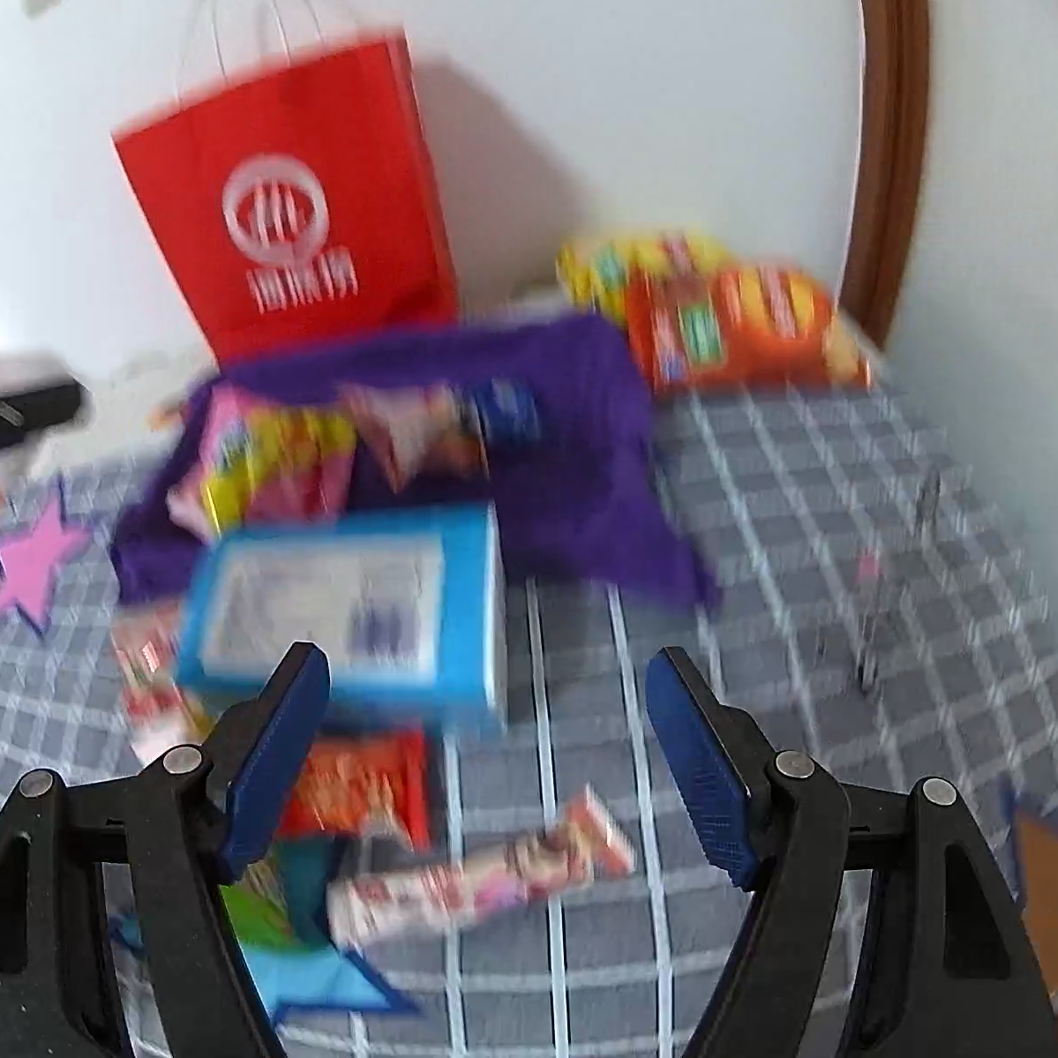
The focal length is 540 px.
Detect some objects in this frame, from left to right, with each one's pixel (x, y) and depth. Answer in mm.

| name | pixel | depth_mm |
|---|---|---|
| red snack packet | [161, 717] | 243 |
| green snack packet | [257, 914] | 161 |
| red paper bag | [290, 205] | 339 |
| red snack packet | [374, 786] | 214 |
| blue and white box | [404, 607] | 224 |
| purple cloth | [581, 502] | 315 |
| pink snack stick package | [586, 842] | 195 |
| yellow snack bag | [596, 273] | 412 |
| orange snack bag | [731, 326] | 347 |

